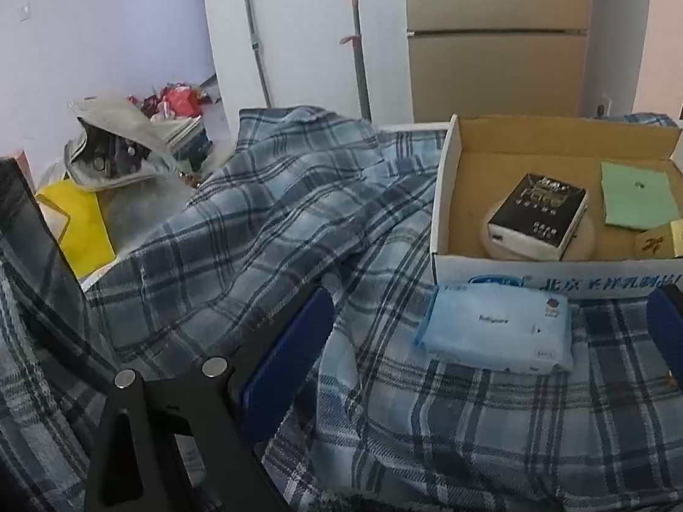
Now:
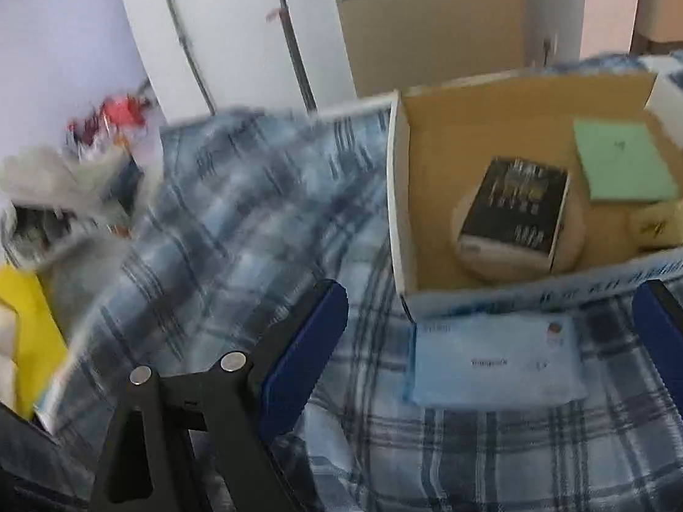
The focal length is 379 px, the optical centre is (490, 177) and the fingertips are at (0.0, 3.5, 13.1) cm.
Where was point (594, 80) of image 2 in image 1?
[625, 127]
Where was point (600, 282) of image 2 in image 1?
[599, 279]
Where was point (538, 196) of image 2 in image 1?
[558, 204]
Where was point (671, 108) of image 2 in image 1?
out of view
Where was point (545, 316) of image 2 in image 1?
[547, 292]
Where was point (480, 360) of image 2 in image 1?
[486, 316]
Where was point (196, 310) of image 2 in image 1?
[249, 251]
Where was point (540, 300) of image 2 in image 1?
[546, 285]
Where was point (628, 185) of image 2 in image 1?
[640, 217]
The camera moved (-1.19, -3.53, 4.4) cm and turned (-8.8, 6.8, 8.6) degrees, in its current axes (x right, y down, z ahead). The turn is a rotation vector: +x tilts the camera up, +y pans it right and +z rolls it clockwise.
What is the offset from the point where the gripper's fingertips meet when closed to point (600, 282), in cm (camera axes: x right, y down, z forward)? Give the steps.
In image 1: (599, 279)
Lens distortion: small
With the camera's turn undone = (599, 279) rotated by (8.8, -6.8, -8.6) degrees = (559, 204)
Shift in y = 204 − 282 = -78 px
Pixels from centre = 204 − 177 = 27 px
Depth = (focal length × move down − pixels from centre × move ahead) ÷ shift = (379 × (-3.53) − 27 × 4.4) ÷ (-78) = (-1337.87 − 118.8) ÷ (-78) = -1456.67 ÷ (-78) = 18.7 cm
Right of the camera ≈ 5.8 cm
Down from the camera ≈ 5.5 cm
From the fingertips = (right, down, depth) − fingertips = (5.8, 5.5, 18.7) − (0.0, 3.5, 13.1) = (5.8, 2.0, 5.6) cm
Between the fingers? no
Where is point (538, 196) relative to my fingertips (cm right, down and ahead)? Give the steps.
In image 1: (558, 204)
Lens distortion: small
With the camera's turn undone = (558, 204) rotated by (8.8, -6.8, -8.6) degrees = (511, 139)
Shift in y = 139 − 196 = -57 px
Pixels from centre = 139 − 177 = -38 px
Depth = (focal length × move down − pixels from centre × move ahead) ÷ shift = (379 × (-3.53) − (-38) × 4.4) ÷ (-57) = (-1337.87 − (-167.2)) ÷ (-57) = -1170.67 ÷ (-57) = 20.5 cm
Right of the camera = (x − centre x) × depth ÷ focal length = (538 − 490) × 20.5 ÷ 379 = 2.6 cm
Down from the camera = (y − centre y) × depth ÷ focal length = (196 − 177) × 20.5 ÷ 379 = 1.0 cm
From the fingertips = (right, down, depth) − fingertips = (2.6, 1.0, 20.5) − (0.0, 3.5, 13.1) = (2.6, -2.5, 7.4) cm
Between the fingers? no
